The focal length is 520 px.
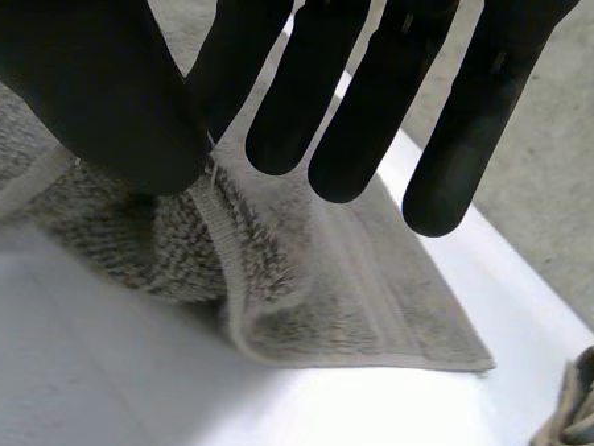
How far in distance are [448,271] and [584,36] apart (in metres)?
0.335

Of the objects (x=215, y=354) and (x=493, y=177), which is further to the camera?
(x=493, y=177)

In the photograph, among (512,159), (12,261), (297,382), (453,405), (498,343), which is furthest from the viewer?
(512,159)

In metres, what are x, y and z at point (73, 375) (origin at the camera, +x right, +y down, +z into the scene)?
(-0.056, 0.038, 0.127)

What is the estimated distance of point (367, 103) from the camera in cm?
13.0

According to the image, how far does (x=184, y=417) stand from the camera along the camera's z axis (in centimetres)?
14.1

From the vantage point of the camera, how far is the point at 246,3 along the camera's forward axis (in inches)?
5.00

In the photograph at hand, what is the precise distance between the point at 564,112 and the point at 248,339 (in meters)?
0.513

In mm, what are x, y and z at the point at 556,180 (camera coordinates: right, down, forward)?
(281, -47, 576)

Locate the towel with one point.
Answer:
(291, 288)

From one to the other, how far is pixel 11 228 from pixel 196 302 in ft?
0.195

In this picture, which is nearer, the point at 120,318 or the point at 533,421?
the point at 120,318

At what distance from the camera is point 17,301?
12.9 cm

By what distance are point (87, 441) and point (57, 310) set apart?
3.5 cm

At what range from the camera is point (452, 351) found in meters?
0.284

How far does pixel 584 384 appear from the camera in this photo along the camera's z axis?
1.198ft

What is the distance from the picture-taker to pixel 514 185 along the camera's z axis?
1.953ft

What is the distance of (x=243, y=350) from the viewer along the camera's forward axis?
0.551 feet
